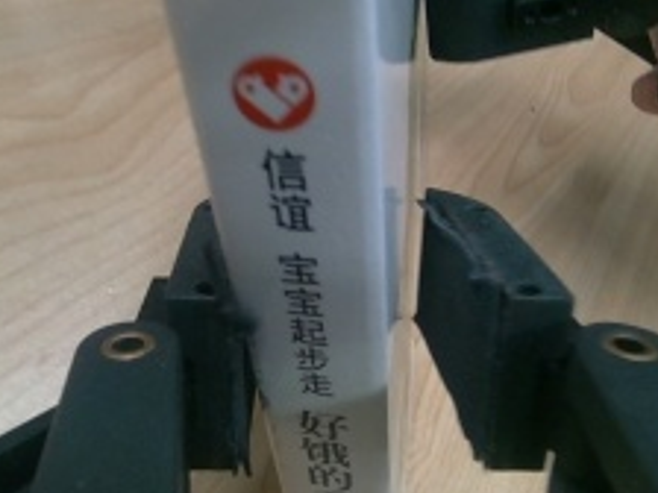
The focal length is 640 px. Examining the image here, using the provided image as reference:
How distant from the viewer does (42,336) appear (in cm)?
14.3

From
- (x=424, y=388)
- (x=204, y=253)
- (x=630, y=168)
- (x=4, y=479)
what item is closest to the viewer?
(x=4, y=479)

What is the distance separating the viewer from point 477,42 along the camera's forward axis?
0.517 feet

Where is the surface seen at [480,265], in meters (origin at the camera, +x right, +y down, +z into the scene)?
(0.019, 0.002, 0.082)

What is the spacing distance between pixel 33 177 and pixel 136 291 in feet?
0.148

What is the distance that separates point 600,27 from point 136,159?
5.14 inches

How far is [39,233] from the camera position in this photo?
158 millimetres

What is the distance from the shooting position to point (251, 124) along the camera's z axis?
0.182 ft

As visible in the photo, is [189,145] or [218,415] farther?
[189,145]

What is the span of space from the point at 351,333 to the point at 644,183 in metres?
0.283

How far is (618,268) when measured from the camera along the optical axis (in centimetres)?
25.6

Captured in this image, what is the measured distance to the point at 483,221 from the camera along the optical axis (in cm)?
9.4

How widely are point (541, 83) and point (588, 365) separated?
301mm

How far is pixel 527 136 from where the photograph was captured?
295 mm

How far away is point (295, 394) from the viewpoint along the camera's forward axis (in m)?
0.079

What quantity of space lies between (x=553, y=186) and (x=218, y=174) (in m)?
0.242

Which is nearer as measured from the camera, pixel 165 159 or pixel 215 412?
pixel 215 412

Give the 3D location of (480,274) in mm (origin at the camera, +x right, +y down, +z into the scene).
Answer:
(18, 3, 80)

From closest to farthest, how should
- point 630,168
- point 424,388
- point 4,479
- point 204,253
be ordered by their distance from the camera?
point 4,479, point 204,253, point 424,388, point 630,168

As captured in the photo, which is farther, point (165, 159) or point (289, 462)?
point (165, 159)

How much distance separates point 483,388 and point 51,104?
16.1 centimetres

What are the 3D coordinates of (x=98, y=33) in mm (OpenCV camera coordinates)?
(-83, -76, 218)

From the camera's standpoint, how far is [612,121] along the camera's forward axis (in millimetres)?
342
